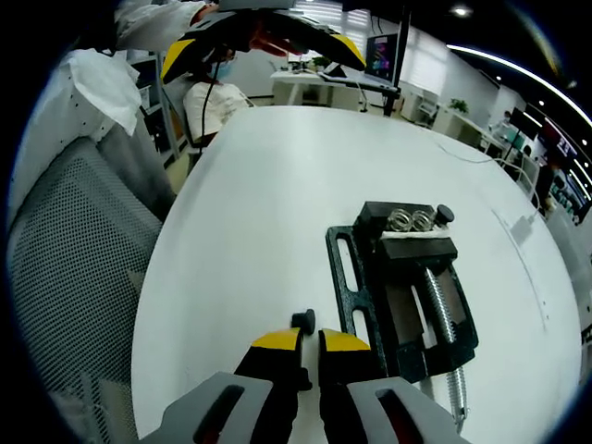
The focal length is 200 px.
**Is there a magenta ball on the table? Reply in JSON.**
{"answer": "no"}

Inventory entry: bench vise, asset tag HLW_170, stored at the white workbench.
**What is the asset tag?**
HLW_170

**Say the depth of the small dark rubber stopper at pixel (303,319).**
13.0cm, roughly.

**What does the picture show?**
A gripper with yellow-marked fingertips reaches toward a small dark object beside a dark metal vise on a white table in an office-like room.

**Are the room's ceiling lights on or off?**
On

